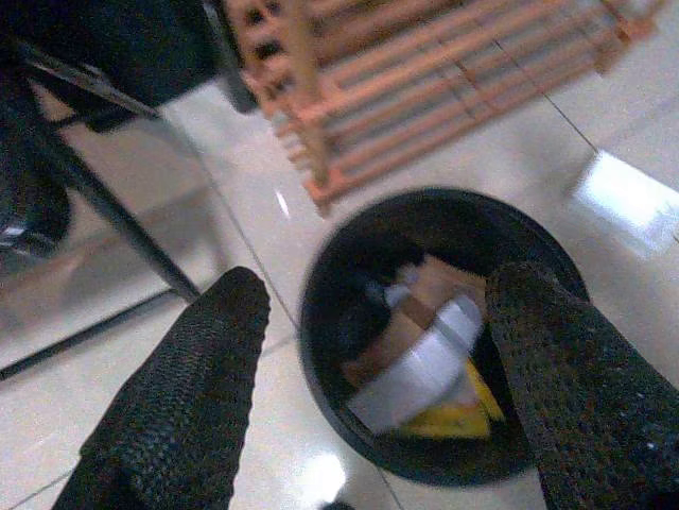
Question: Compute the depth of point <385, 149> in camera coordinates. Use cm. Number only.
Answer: 65.1

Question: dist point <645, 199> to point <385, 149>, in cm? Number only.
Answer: 40.6

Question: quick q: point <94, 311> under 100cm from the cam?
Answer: yes

